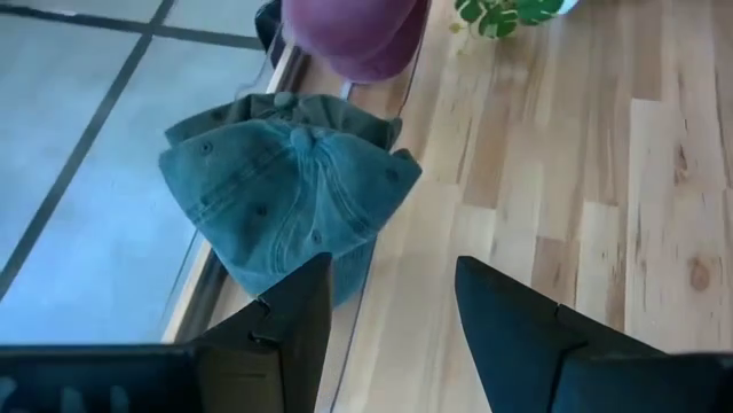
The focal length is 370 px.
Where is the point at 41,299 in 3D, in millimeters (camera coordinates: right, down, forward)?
(-1226, 334, 1373)

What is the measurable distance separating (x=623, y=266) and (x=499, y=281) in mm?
371

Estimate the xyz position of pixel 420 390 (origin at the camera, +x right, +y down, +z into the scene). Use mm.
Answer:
(50, 174, 357)

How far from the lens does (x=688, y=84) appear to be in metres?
0.444

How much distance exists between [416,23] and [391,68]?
0.184ft

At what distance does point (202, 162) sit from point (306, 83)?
29.1 cm

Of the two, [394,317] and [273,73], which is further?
[273,73]

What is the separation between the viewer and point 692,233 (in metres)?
0.380

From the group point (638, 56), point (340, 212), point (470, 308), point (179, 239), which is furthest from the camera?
point (179, 239)

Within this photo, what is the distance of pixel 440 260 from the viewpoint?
1.314 feet

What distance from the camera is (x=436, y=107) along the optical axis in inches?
18.66

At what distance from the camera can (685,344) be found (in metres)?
0.344

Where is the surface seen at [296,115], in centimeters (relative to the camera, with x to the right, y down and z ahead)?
(-5.7, -7.5, 29.1)

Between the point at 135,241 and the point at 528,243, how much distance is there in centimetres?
148.5

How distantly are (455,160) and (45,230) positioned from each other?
1775 millimetres

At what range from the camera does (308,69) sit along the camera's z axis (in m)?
0.521

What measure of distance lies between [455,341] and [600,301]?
15.0cm

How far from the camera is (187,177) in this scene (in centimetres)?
26.3

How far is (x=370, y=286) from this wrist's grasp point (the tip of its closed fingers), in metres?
0.296

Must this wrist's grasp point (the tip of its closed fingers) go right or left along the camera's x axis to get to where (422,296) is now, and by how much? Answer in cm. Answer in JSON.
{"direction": "right", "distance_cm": 4.5}

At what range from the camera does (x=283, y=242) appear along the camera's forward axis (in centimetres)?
28.4

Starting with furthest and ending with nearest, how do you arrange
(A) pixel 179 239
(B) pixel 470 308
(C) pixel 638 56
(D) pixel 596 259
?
(A) pixel 179 239 > (C) pixel 638 56 > (D) pixel 596 259 > (B) pixel 470 308

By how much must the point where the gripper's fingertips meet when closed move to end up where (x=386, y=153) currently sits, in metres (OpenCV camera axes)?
(0.001, -0.056, 0.130)

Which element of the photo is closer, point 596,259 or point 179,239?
point 596,259

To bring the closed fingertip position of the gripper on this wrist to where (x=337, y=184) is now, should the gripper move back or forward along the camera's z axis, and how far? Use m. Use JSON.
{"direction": "forward", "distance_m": 0.139}

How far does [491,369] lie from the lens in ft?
0.286
